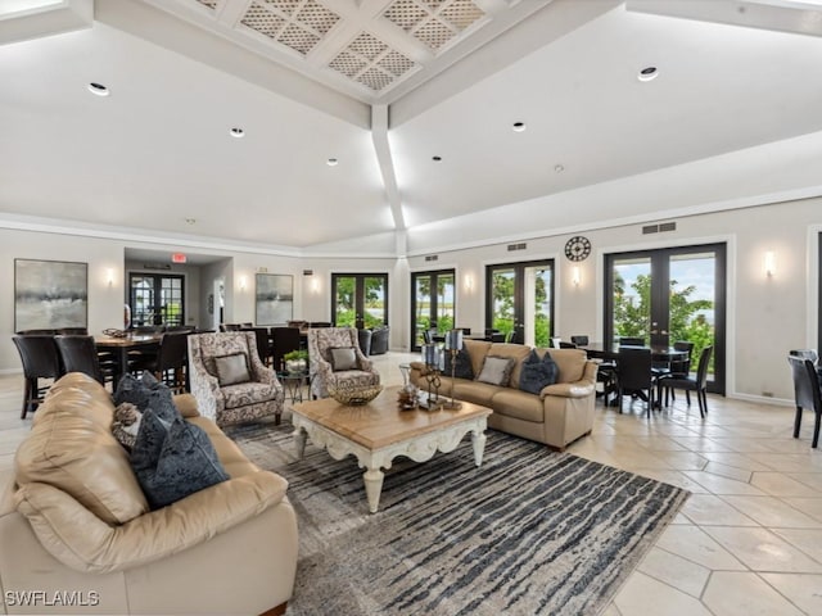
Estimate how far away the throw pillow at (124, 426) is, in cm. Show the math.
Endpoints: (133, 404), (121, 446)
True size ~ 21.6 cm
Size in the image = sqrt((133 - 121)**2 + (446 - 404)**2) = 44 px
Focal length ~ 370 px
Depth = focal length * true size / size in the image = 370 * 21.6 / 44 = 181.6 cm
